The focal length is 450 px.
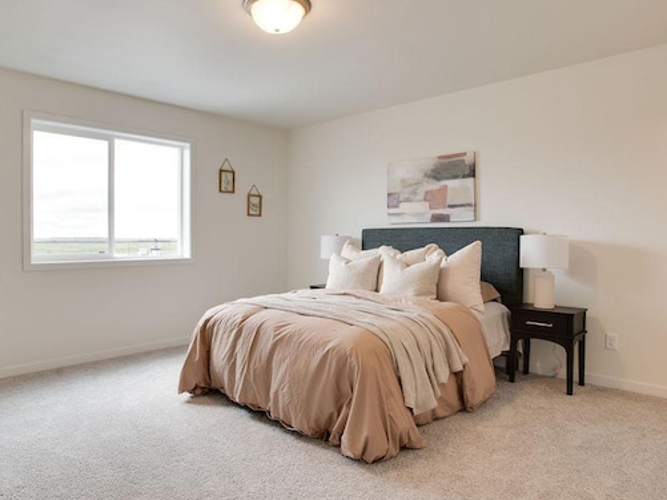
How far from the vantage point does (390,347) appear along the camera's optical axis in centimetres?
247

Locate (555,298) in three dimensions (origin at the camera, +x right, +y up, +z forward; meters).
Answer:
(1.80, -0.39, 3.73)

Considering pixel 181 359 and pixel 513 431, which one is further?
pixel 181 359

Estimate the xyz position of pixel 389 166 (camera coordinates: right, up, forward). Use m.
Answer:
(0.58, 0.87, 4.73)

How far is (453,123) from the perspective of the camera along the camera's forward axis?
14.0ft

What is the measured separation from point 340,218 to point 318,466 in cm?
333

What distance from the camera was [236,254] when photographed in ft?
17.3

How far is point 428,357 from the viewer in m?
2.64

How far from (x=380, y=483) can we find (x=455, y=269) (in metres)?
1.88

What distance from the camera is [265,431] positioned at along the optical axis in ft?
8.64

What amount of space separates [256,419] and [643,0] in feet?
11.0

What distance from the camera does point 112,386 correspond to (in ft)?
11.1

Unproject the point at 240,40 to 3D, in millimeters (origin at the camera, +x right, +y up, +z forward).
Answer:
(-642, 1439, 3063)

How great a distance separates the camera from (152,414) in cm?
286

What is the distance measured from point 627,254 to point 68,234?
15.1 ft

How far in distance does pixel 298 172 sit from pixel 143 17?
3.10 m

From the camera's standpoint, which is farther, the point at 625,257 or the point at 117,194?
the point at 117,194

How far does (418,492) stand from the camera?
2.01m

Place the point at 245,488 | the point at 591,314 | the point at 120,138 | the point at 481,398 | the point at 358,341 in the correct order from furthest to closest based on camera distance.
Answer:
the point at 120,138 → the point at 591,314 → the point at 481,398 → the point at 358,341 → the point at 245,488

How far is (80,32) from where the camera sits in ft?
9.55

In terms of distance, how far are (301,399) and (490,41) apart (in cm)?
266

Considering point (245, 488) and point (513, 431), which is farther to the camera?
point (513, 431)

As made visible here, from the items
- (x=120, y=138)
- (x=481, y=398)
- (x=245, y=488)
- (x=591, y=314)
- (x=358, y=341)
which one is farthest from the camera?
(x=120, y=138)
